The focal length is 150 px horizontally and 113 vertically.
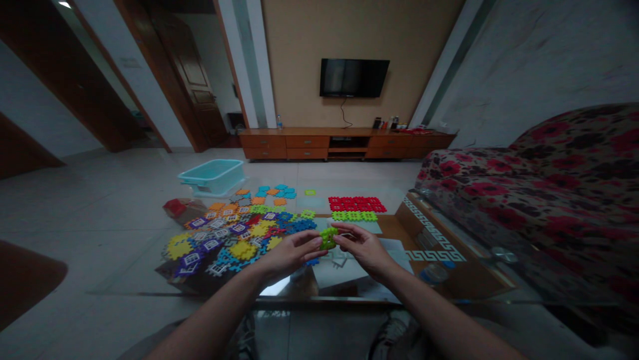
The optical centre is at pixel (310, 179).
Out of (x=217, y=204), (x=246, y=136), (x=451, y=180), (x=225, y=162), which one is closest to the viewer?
(x=217, y=204)

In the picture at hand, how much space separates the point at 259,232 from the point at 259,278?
27.0 cm

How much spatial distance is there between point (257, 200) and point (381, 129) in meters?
2.21

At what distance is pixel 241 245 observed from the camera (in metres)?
0.47

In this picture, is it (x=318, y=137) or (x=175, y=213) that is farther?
(x=318, y=137)

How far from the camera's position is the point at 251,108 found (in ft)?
6.17

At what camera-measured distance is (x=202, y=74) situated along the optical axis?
2.27 m

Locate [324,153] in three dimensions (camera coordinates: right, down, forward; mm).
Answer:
(170, -434, 1944)

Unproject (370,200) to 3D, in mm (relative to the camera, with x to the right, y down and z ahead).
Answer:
(258, 122, 671)

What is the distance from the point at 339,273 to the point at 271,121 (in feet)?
6.91

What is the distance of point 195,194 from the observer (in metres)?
0.69

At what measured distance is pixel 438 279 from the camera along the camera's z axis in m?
0.58

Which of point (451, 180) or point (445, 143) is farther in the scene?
point (445, 143)

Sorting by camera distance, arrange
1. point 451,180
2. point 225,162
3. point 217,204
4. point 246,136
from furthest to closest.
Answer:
1. point 246,136
2. point 451,180
3. point 225,162
4. point 217,204

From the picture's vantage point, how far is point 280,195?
0.71m

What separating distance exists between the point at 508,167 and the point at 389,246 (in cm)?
102.4

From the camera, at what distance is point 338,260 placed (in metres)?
0.60

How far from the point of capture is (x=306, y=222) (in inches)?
21.52

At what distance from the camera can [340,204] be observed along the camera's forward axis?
645mm

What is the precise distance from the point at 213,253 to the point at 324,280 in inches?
15.82

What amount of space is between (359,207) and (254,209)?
1.382 feet

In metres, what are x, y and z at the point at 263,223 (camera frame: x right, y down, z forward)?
(-0.166, 0.203, 0.539)

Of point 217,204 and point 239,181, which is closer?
point 217,204
